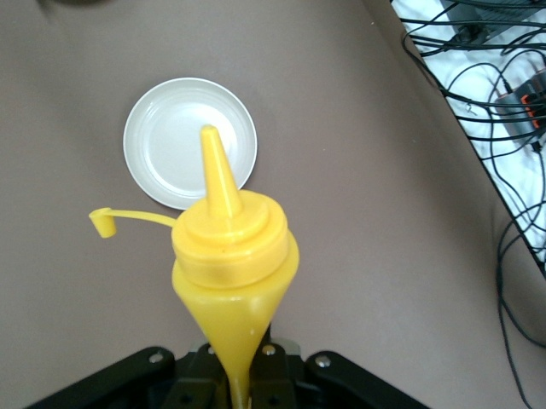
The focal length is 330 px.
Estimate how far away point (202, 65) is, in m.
0.511
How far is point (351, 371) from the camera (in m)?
0.104
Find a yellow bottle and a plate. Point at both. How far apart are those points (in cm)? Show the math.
Yellow bottle: pixel (234, 243), depth ≈ 10.0 cm
Plate: pixel (162, 144), depth ≈ 50.9 cm
Offset across the image ≈ 19.4 cm
Depth offset = 50.9 - 10.0 = 40.9 cm
Straight-line distance = √(offset across the image² + depth offset²) = √(19.4² + 40.9²) = 45.3 cm
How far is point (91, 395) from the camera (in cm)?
9.3
